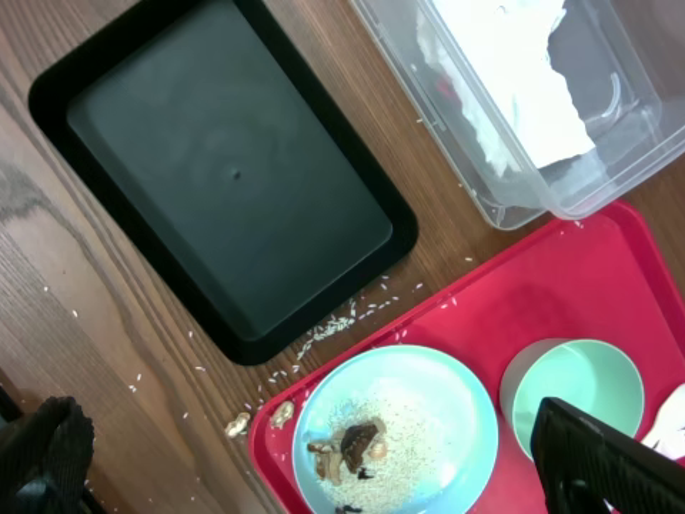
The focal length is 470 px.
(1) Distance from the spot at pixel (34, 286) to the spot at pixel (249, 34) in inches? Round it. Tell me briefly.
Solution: 11 in
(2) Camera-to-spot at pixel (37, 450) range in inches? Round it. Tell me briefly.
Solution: Estimated at 3 in.
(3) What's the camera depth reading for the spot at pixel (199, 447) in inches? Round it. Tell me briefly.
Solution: That's 16 in.
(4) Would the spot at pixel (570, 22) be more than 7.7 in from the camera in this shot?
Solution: Yes
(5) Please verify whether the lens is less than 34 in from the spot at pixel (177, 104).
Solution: Yes
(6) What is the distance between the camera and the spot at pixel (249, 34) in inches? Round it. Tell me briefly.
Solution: The depth is 15 in.
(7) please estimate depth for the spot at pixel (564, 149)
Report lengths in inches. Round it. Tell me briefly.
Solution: Estimated at 16 in.
